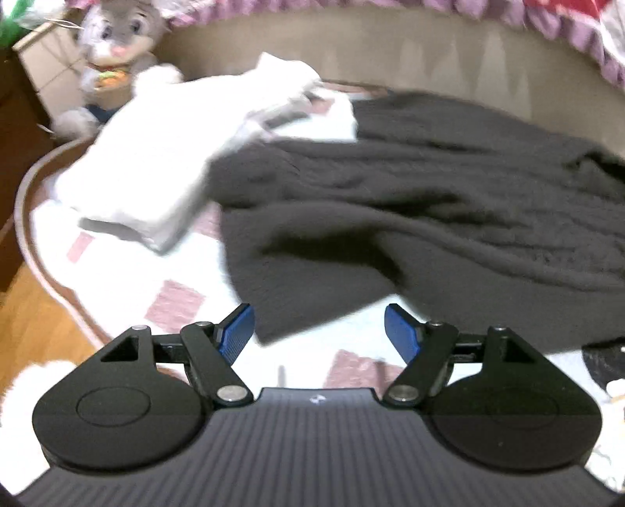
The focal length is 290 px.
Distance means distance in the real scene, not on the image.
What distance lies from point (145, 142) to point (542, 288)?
1.646ft

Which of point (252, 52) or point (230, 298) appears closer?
point (230, 298)

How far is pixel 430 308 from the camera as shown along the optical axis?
24.1 cm

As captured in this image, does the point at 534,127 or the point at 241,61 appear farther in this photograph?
the point at 241,61

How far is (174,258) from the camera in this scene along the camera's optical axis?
308 mm

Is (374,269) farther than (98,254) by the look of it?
No

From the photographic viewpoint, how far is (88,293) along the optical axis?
11.51 inches

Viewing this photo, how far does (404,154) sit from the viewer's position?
1.146 ft

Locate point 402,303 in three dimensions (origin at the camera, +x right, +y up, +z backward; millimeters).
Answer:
(75, -52, -248)

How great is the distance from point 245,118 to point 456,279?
334 mm

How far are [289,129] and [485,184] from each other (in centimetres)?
29.3

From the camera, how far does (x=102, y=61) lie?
39.3 cm

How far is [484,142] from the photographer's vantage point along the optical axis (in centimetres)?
35.6

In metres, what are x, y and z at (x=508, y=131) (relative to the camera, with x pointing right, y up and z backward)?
(0.297, 0.177, -0.363)

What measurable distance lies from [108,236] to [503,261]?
19.55 inches

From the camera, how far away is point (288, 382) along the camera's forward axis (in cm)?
22.0

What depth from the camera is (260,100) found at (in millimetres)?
386

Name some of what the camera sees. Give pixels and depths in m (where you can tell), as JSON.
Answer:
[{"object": "cardboard box", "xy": [43, 59]}, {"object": "folded white garment", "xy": [156, 156], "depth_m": 0.312}, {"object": "dark grey knitted garment", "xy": [410, 218]}, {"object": "grey plush rabbit", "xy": [113, 51], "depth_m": 0.390}, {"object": "beige padded headboard", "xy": [410, 47], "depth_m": 0.404}]
